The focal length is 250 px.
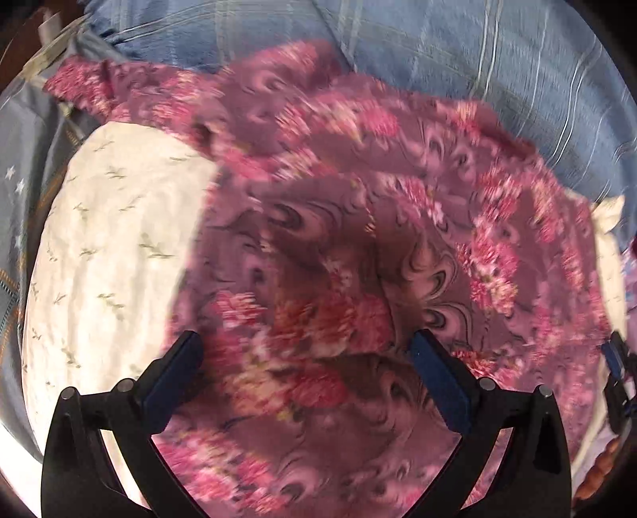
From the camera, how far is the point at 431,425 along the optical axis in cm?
9.6

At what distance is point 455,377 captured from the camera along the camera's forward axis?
0.223ft

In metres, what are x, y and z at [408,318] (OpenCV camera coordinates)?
(0.048, 0.029, 0.114)

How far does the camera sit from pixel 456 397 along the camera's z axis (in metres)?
0.063

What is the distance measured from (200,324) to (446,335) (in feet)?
0.406

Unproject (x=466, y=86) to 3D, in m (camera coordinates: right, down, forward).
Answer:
(0.173, -0.195, 0.181)

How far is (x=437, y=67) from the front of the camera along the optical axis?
0.178 meters

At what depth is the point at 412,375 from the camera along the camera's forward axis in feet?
0.352

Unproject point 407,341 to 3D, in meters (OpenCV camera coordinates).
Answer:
(0.047, 0.040, 0.111)

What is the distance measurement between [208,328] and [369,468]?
0.105m

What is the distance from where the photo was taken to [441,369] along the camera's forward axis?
3.06 inches

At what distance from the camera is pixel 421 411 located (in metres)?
0.100

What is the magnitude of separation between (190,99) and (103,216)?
0.409 feet

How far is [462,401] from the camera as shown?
59 millimetres

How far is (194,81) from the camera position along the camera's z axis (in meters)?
0.176

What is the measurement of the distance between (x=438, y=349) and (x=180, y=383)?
10.5 cm
